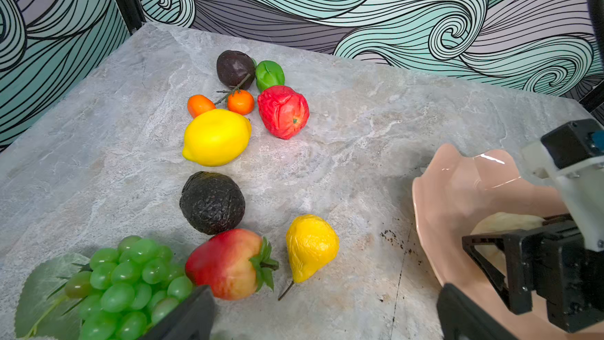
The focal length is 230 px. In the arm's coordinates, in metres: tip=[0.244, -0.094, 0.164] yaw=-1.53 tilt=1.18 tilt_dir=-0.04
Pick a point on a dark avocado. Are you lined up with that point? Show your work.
Dark avocado: at (212, 203)
Going straight down, the gripper lands at: (292, 338)
Offset right in the image ≈ -0.089 m
Offset up in the image ≈ 0.095 m
Image right, in the arm's axes = (cos(yaw), sin(yaw)) = (cos(-1.53), sin(-1.53)) = (0.041, -0.999)
Image up, in the arm's axes = (-sin(yaw), cos(yaw)) = (0.999, 0.041)
Move = offset right × image right + offset up × image up = -0.089 × (0.041, -0.999) + 0.095 × (0.999, 0.041) = (0.091, 0.093) m
Goal = tip + move = (0.244, -0.094) + (0.091, 0.093) = (0.335, -0.001) m
Distance to move = √(0.091² + 0.093²) = 0.130 m
Lined up (within 0.02 m)? 0.130 ≥ 0.02, so no
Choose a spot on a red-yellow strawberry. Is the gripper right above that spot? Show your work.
Red-yellow strawberry: at (226, 262)
Going straight down, the gripper lands at: (292, 338)
Offset right in the image ≈ -0.064 m
Offset up in the image ≈ 0.046 m
Image right, in the arm's axes = (cos(yaw), sin(yaw)) = (cos(-1.53), sin(-1.53)) = (0.041, -0.999)
Image up, in the arm's axes = (-sin(yaw), cos(yaw)) = (0.999, 0.041)
Move = offset right × image right + offset up × image up = -0.064 × (0.041, -0.999) + 0.046 × (0.999, 0.041) = (0.043, 0.066) m
Goal = tip + move = (0.244, -0.094) + (0.043, 0.066) = (0.287, -0.028) m
Distance to move = √(0.043² + 0.066²) = 0.079 m
Lined up (within 0.02 m)? 0.079 ≥ 0.02, so no
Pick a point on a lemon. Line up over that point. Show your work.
Lemon: at (216, 136)
Going straight down, the gripper lands at: (292, 338)
Offset right in the image ≈ -0.109 m
Offset up in the image ≈ 0.178 m
Image right, in the arm's axes = (cos(yaw), sin(yaw)) = (cos(-1.53), sin(-1.53)) = (0.041, -0.999)
Image up, in the arm's axes = (-sin(yaw), cos(yaw)) = (0.999, 0.041)
Move = offset right × image right + offset up × image up = -0.109 × (0.041, -0.999) + 0.178 × (0.999, 0.041) = (0.173, 0.116) m
Goal = tip + move = (0.244, -0.094) + (0.173, 0.116) = (0.417, 0.022) m
Distance to move = √(0.173² + 0.116²) = 0.208 m
Lined up before the move (within 0.02 m)? 0.208 ≥ 0.02, so no
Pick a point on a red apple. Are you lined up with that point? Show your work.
Red apple: at (283, 112)
Going straight down, the gripper lands at: (292, 338)
Offset right in the image ≈ -0.035 m
Offset up in the image ≈ 0.235 m
Image right, in the arm's axes = (cos(yaw), sin(yaw)) = (cos(-1.53), sin(-1.53)) = (0.041, -0.999)
Image up, in the arm's axes = (-sin(yaw), cos(yaw)) = (0.999, 0.041)
Move = offset right × image right + offset up × image up = -0.035 × (0.041, -0.999) + 0.235 × (0.999, 0.041) = (0.233, 0.045) m
Goal = tip + move = (0.244, -0.094) + (0.233, 0.045) = (0.477, -0.049) m
Distance to move = √(0.233² + 0.045²) = 0.237 m
Lined up (within 0.02 m)? 0.237 ≥ 0.02, so no
